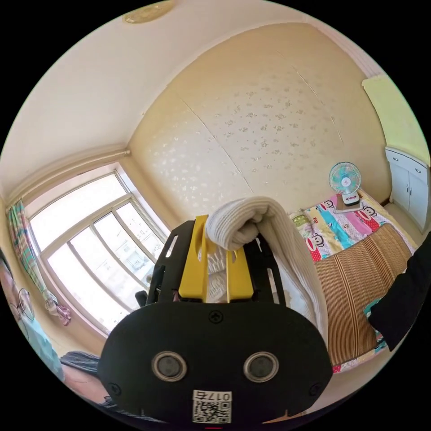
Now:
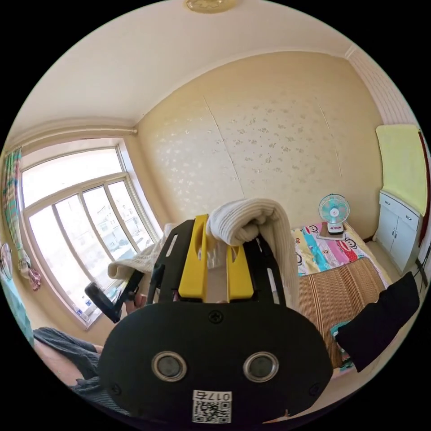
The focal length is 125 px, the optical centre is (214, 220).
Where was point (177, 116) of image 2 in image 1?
[163, 127]
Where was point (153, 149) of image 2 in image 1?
[150, 165]
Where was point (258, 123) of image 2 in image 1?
[244, 110]
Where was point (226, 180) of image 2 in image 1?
[228, 175]
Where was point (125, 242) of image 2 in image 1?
[147, 259]
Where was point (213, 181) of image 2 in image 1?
[215, 180]
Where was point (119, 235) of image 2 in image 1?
[141, 253]
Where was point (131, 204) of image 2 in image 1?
[143, 222]
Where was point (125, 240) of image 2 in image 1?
[146, 257]
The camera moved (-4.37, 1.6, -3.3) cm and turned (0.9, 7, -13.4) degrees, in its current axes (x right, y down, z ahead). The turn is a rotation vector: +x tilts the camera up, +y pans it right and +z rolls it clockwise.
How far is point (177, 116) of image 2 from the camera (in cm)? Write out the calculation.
Match in image 1: (163, 127)
Lens distortion: too large to triangulate
Depth by eye ≈ 130.8 cm
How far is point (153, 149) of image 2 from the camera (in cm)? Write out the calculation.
Match in image 1: (150, 165)
Lens distortion: too large to triangulate
Depth by eye ≈ 163.1 cm
